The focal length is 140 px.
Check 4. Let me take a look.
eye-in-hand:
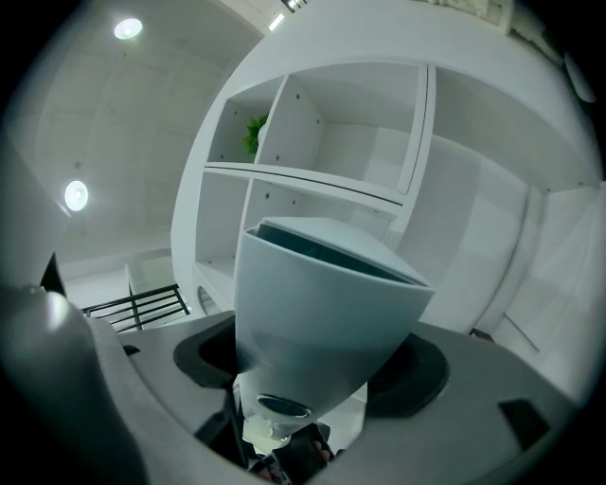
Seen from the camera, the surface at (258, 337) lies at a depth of 0.061 m.
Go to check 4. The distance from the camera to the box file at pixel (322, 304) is 0.050 m.
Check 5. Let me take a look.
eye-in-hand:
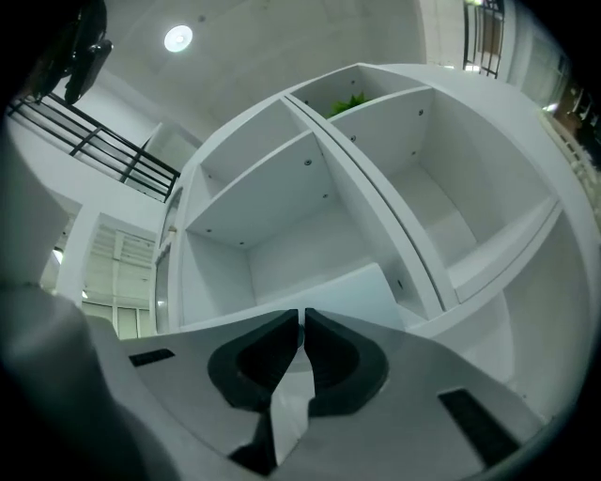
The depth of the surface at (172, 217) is 0.412 m.
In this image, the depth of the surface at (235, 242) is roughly 0.449 m.
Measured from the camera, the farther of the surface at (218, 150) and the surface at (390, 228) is the surface at (218, 150).
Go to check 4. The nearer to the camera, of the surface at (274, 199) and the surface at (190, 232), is the surface at (274, 199).
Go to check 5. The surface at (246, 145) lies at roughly 0.451 m from the camera.
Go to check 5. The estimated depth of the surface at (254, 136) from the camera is 0.434 m.
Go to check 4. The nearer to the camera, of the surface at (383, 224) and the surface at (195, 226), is the surface at (383, 224).
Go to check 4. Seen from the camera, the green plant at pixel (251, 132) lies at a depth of 0.367 m.
